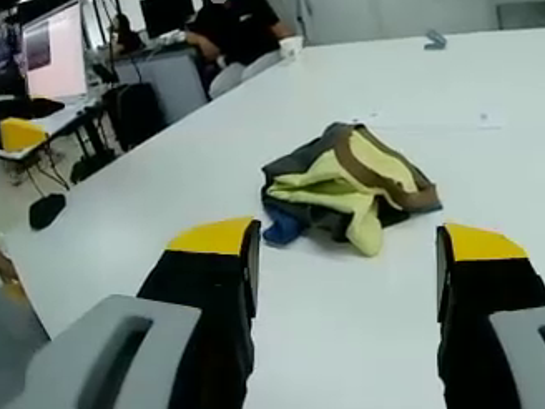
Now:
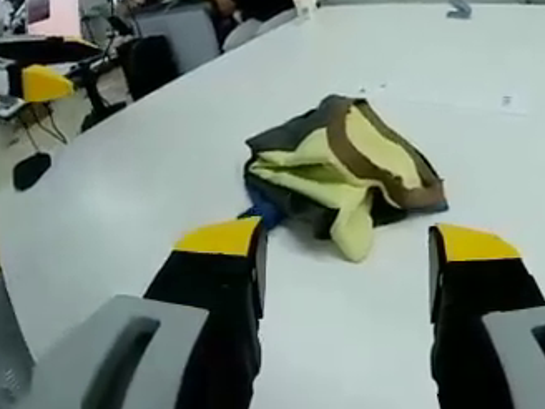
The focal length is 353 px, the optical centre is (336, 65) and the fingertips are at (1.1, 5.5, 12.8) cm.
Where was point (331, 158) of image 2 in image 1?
[342, 173]
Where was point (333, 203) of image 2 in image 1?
[347, 209]
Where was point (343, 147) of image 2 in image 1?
[350, 163]
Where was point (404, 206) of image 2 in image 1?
[406, 208]
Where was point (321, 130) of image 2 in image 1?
[329, 152]
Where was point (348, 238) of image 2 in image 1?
[363, 236]
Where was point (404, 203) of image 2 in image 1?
[406, 205]
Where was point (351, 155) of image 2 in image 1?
[358, 169]
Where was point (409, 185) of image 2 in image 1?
[408, 189]
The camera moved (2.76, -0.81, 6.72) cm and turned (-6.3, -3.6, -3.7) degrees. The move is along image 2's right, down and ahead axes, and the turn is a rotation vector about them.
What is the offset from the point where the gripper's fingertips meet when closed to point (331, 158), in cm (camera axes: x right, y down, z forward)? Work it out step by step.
Same point in image 1: (342, 173)
Lens distortion: small
Without the rotation = (342, 173) rotated by (6.3, 3.6, 3.7) degrees = (358, 133)
Disparity in x = 358 - 331 = 27 px
Pixels from centre = 358 - 336 = 22 px
Depth = (focal length × move right - pixels from centre × move ahead) / disparity = (353 × 2.76 - 22 × 6.72) / 27 = (974.28 - 147.84) / 27 = 826.44 / 27 = 30.6 cm
Right of the camera ≈ -0.5 cm
Down from the camera ≈ 8.3 cm
From the fingertips = (right, down, depth) - fingertips = (-0.5, 8.3, 30.6) - (1.1, 5.5, 12.8) = (-1.6, 2.8, 17.8) cm
Is that point where the fingertips would close? no
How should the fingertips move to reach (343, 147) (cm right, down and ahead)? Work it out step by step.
Same point in image 1: (350, 163)
Lens distortion: small
Without the rotation = (350, 163) rotated by (6.3, 3.6, 3.7) degrees = (367, 124)
Disparity in x = 367 - 343 = 24 px
Pixels from centre = 367 - 336 = 31 px
Depth = (focal length × move right - pixels from centre × move ahead) / disparity = (353 × 2.76 - 31 × 6.72) / 24 = (974.28 - 208.32) / 24 = 765.96 / 24 = 31.9 cm
Right of the camera = (x - centre x) × depth / focal length = (343 - 336) × 31.9 / 353 = 0.6 cm
Down from the camera = (y - centre y) × depth / focal length = (147 - 65) × 31.9 / 353 = 7.4 cm
From the fingertips = (right, down, depth) - fingertips = (0.6, 7.4, 31.9) - (1.1, 5.5, 12.8) = (-0.5, 1.9, 19.1) cm
Is that point where the fingertips would close? no
